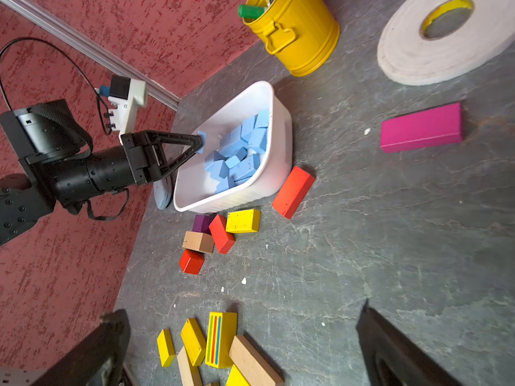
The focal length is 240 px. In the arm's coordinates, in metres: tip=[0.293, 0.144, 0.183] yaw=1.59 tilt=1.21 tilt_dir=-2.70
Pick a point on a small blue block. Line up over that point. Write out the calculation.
Small blue block: at (248, 125)
Spot straight below the gripper: (394, 339)
Offset right in the picture ≈ -0.119 m
Offset up in the picture ≈ 0.291 m
Picture right, in the arm's axes = (cos(yaw), sin(yaw)) = (cos(1.59), sin(1.59)) = (-0.019, 1.000)
Picture up, in the arm's axes = (-sin(yaw), cos(yaw)) = (-1.000, -0.019)
Move = offset right * picture right + offset up * picture up = -0.119 * (-0.019, 1.000) + 0.291 * (-1.000, -0.019) = (-0.289, -0.125) m
Target = tip + move = (0.293, 0.144) + (-0.289, -0.125) = (0.004, 0.019) m
Distance to move = sqrt((-0.289)^2 + (-0.125)^2) = 0.315 m
Lined up to begin with (within 0.02 m)? 0.315 >= 0.02, so no
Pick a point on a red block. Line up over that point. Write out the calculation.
Red block: at (294, 189)
Spot straight below the gripper: (394, 339)
Offset right in the picture ≈ -0.061 m
Offset up in the picture ≈ 0.155 m
Picture right, in the arm's axes = (cos(yaw), sin(yaw)) = (cos(1.59), sin(1.59)) = (-0.019, 1.000)
Picture up, in the arm's axes = (-sin(yaw), cos(yaw)) = (-1.000, -0.019)
Move = offset right * picture right + offset up * picture up = -0.061 * (-0.019, 1.000) + 0.155 * (-1.000, -0.019) = (-0.154, -0.064) m
Target = tip + move = (0.293, 0.144) + (-0.154, -0.064) = (0.139, 0.080) m
Distance to move = sqrt((-0.154)^2 + (-0.064)^2) = 0.167 m
Lined up to begin with (within 0.02 m)? 0.167 >= 0.02, so no
